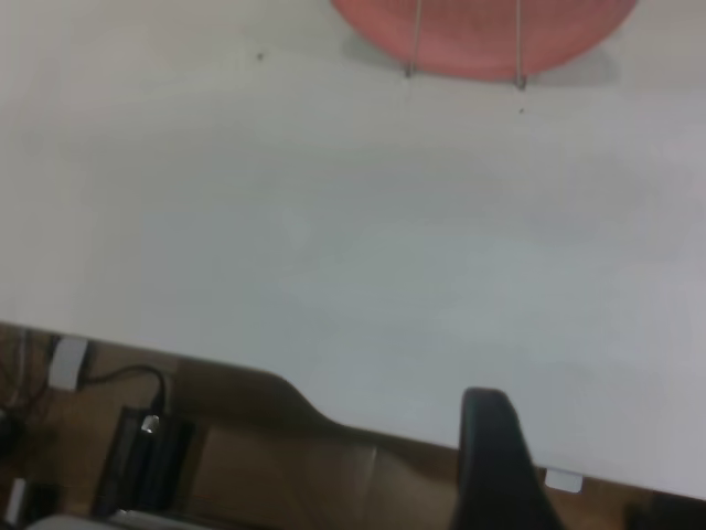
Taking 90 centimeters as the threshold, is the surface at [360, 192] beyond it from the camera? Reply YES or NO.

NO

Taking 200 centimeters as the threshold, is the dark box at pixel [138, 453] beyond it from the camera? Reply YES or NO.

NO

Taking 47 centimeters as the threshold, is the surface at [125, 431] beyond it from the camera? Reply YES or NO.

YES

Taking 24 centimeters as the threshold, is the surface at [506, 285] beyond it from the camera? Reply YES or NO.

YES

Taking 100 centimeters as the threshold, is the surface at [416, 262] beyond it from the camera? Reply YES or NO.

NO

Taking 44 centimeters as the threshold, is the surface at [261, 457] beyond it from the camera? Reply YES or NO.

YES

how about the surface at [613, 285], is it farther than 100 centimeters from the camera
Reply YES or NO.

NO

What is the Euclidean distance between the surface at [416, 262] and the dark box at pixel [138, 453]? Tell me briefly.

Roughly 71.1 centimeters in a straight line.

